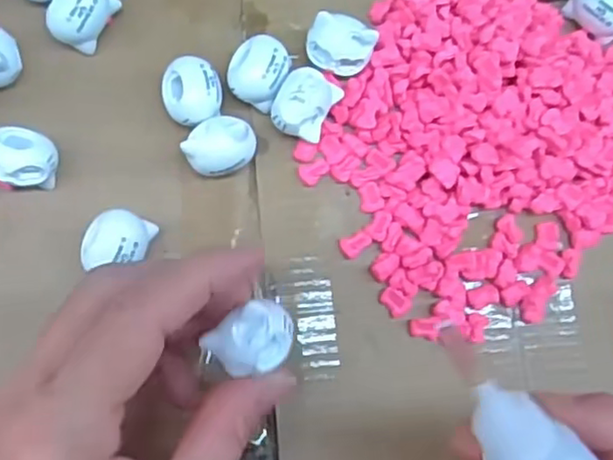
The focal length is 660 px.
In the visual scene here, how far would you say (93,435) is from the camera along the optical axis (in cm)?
15.5

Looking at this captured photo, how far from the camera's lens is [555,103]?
26.8 centimetres

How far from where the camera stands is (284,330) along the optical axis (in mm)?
202

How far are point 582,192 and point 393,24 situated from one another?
101 millimetres

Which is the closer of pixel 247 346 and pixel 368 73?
pixel 247 346

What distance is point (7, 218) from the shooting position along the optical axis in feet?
0.793

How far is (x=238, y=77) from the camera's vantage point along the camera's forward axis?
0.251m

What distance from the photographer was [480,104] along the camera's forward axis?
26.4 cm

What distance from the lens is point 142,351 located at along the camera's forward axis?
0.534ft

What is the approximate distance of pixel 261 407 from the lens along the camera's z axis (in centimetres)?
20.0

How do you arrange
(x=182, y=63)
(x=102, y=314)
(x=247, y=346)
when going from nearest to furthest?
(x=102, y=314)
(x=247, y=346)
(x=182, y=63)

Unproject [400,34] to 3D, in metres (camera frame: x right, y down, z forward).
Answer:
(0.038, -0.080, 0.272)

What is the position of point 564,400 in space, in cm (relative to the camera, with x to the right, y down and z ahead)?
(6.8, 4.5, 17.9)

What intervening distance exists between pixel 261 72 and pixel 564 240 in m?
0.140

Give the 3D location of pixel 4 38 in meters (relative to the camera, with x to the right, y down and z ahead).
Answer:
(-0.112, -0.072, 0.240)

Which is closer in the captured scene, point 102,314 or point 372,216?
point 102,314

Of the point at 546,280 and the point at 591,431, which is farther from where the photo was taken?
the point at 546,280

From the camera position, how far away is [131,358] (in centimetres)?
16.1

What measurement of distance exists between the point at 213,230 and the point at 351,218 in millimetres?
54

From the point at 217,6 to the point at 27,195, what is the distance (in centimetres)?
10.8

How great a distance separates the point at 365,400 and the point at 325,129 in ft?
0.344

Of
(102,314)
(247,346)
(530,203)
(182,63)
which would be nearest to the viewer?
(102,314)

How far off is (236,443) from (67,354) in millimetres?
57
